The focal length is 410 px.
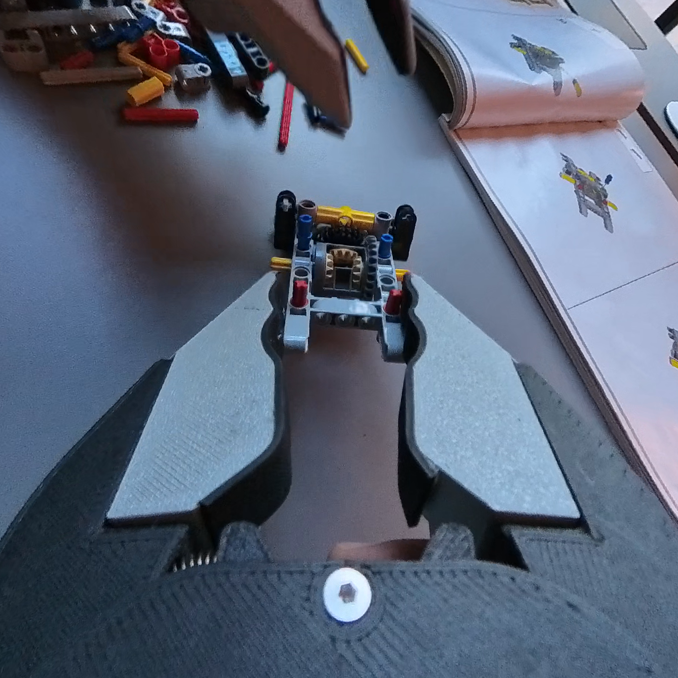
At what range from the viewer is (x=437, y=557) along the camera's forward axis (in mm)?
59

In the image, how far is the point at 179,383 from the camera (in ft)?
0.29

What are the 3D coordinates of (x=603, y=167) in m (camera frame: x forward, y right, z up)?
(0.286, 0.194, 0.126)

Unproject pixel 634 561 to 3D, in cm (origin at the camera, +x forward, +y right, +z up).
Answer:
(5.9, 4.2, -3.1)

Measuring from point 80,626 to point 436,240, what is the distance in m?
0.20

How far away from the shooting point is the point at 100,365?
0.456 feet

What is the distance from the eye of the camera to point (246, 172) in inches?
7.25

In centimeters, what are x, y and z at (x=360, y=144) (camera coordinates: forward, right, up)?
(21.6, 1.3, 10.8)

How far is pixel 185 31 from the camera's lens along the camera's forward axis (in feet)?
0.62

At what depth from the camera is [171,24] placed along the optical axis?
0.19 meters

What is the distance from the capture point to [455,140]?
23.9cm

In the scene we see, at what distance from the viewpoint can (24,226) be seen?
14.5 centimetres

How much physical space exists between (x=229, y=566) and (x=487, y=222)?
22.7 cm

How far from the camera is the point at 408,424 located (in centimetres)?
7.9
